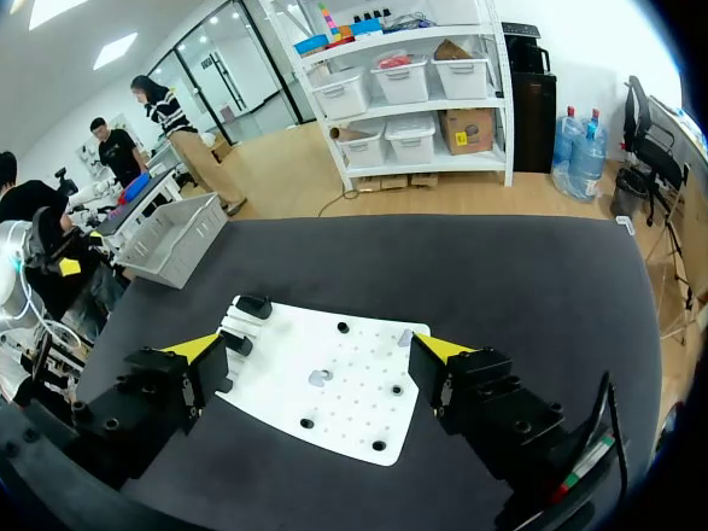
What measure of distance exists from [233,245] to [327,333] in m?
0.315

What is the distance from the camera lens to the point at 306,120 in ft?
10.548

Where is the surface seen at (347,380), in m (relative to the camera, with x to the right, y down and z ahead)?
(-0.004, 0.125, 0.258)

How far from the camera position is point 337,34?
100.1cm

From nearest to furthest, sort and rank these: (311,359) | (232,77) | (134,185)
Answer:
(311,359)
(134,185)
(232,77)

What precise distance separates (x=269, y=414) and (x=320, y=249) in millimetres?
258

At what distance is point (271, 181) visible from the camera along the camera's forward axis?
2.313 meters

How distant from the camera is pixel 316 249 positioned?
0.408 m

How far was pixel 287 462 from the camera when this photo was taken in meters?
0.210

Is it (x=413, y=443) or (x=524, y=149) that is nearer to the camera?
(x=413, y=443)

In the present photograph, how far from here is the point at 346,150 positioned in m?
1.544

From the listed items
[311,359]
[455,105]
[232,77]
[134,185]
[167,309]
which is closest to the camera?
[311,359]

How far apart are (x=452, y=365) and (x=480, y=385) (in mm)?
13

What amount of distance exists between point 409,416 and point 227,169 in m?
3.676

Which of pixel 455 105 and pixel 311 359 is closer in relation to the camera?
pixel 311 359

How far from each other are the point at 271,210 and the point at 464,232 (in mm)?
1875

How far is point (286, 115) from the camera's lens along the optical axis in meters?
3.183

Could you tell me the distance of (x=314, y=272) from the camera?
0.378m

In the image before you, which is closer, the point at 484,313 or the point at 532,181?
the point at 484,313

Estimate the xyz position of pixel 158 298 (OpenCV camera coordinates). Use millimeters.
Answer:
(-444, 86, 458)

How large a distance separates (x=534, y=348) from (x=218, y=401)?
1.282 feet

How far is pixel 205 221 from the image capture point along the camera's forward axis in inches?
19.56

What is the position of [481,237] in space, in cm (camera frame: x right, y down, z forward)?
(18.0, -3.7, 32.5)
